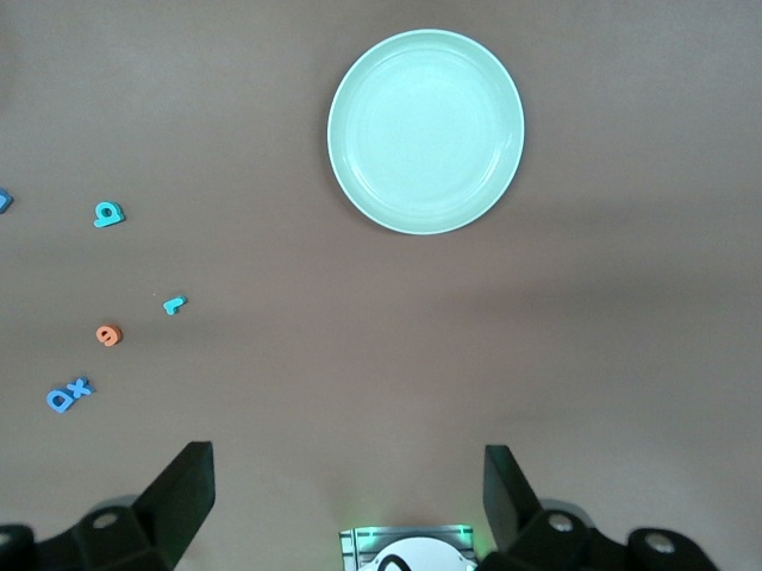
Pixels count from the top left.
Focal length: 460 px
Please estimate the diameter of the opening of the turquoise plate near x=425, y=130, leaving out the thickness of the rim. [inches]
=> 7.4 inches
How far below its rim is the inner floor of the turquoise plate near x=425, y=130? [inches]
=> 0.8 inches
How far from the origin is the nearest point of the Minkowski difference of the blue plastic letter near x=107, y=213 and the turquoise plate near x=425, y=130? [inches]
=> 9.6 inches
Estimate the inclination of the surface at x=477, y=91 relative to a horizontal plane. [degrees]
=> 13°
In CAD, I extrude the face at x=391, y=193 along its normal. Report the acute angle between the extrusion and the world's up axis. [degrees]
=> 8°
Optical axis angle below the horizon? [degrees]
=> 70°
